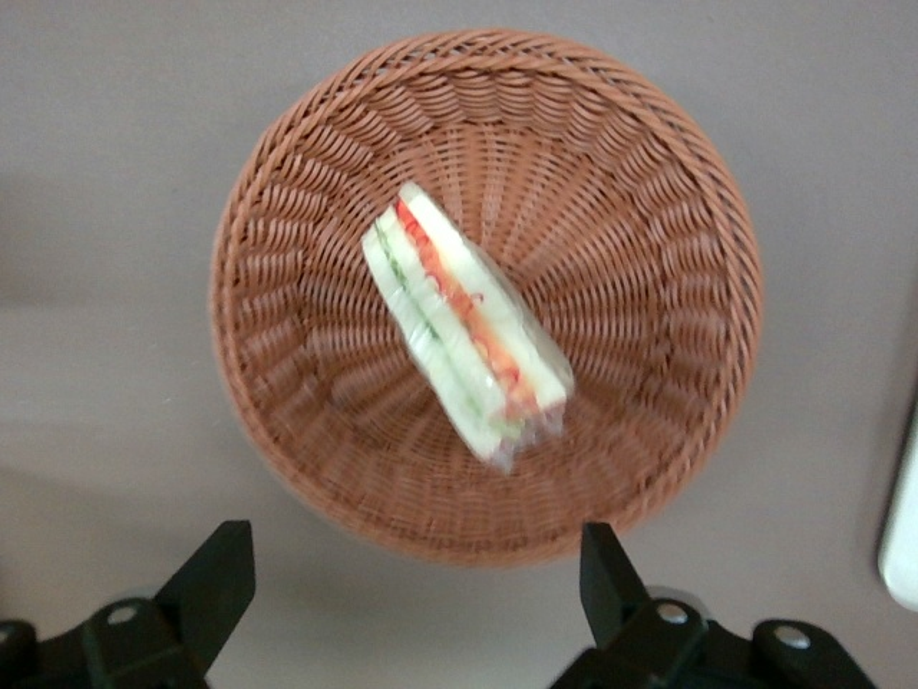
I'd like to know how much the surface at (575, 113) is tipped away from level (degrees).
Around 65 degrees

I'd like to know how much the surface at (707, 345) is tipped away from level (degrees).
Around 63 degrees

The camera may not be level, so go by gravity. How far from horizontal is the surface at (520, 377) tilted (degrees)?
Around 34 degrees

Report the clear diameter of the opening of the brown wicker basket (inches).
Around 10.7 inches

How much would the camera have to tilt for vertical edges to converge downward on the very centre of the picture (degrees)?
Around 16 degrees

